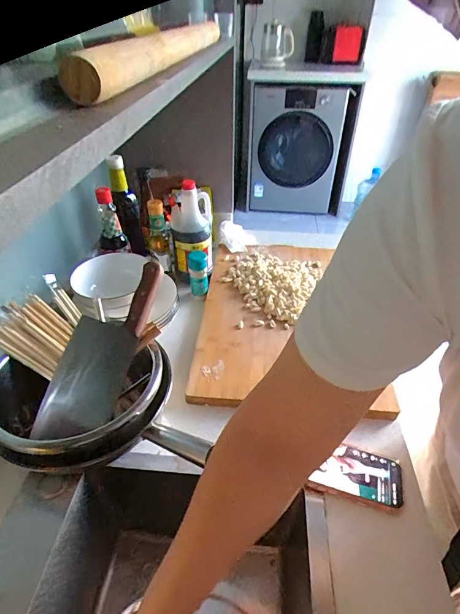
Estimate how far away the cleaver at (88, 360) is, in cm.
55.6
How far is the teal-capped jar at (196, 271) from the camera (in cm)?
78.5
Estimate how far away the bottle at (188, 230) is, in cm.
79.4
